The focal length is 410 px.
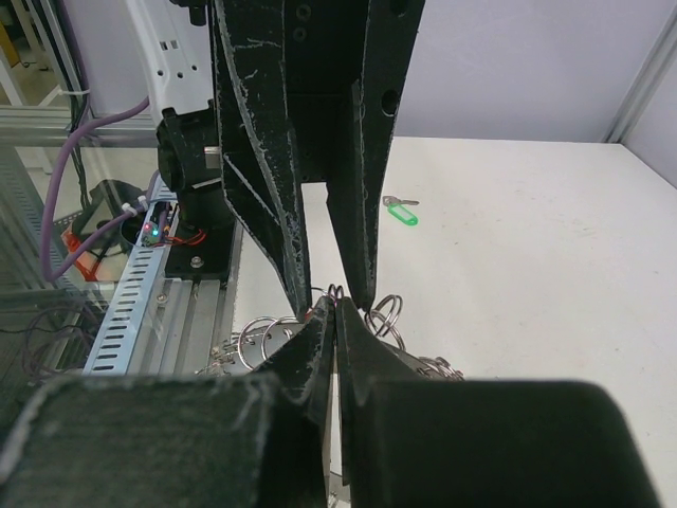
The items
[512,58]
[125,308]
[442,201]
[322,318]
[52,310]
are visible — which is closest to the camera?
[322,318]

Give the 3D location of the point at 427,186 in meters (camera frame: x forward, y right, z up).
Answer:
(0.628, 0.134, 0.107)

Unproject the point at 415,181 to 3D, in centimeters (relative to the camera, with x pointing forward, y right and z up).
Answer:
(63.5, 11.6, 11.6)

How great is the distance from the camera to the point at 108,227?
49.1cm

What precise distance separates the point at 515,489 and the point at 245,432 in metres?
0.020

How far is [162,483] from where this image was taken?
2.9cm

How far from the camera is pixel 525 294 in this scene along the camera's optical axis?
0.475 metres

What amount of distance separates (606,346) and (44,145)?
893mm

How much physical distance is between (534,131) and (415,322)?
601mm

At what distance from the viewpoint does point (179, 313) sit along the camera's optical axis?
0.423 metres

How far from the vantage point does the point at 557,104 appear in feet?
2.603

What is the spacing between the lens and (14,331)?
0.773 metres

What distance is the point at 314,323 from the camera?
0.371 feet

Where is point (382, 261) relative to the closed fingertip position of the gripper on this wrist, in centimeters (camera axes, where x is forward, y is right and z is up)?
(34.7, 5.2, 1.2)

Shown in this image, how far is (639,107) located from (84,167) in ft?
3.387

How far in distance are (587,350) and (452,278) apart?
15.6 centimetres

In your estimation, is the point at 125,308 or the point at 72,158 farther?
the point at 72,158

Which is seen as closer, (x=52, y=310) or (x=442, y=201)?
(x=442, y=201)

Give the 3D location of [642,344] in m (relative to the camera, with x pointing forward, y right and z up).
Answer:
(0.433, 0.321, -0.093)

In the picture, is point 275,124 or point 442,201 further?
point 442,201

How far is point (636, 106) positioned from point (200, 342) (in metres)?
0.885

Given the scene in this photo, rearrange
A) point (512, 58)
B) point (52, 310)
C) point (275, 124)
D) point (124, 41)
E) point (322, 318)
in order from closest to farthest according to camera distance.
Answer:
point (322, 318) → point (275, 124) → point (124, 41) → point (512, 58) → point (52, 310)

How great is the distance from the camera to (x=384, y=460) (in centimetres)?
3.1

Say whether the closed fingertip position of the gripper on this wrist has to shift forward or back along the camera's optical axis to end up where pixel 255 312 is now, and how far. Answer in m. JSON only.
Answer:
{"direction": "forward", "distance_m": 0.278}

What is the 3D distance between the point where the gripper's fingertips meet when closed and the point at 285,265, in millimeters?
28

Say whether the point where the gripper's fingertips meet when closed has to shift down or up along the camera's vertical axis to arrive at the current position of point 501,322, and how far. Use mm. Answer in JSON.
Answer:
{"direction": "down", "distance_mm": 53}

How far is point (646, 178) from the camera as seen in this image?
69.7cm
